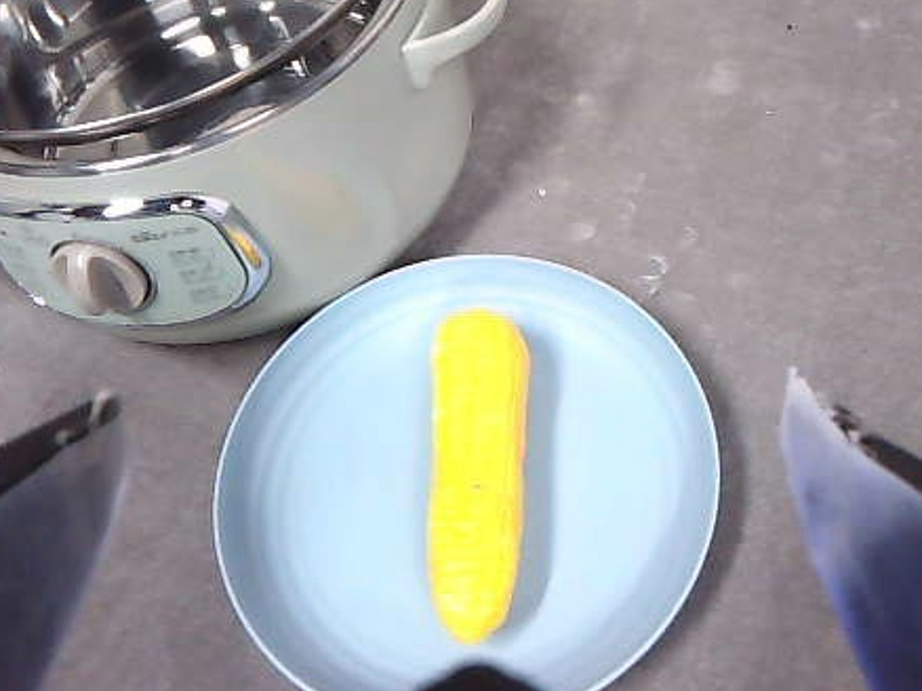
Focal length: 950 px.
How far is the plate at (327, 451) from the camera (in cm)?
37.2
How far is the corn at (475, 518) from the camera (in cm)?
36.8
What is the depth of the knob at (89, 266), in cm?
37.8
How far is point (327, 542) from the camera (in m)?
0.380
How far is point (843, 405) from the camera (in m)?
0.385
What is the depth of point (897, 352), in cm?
39.6
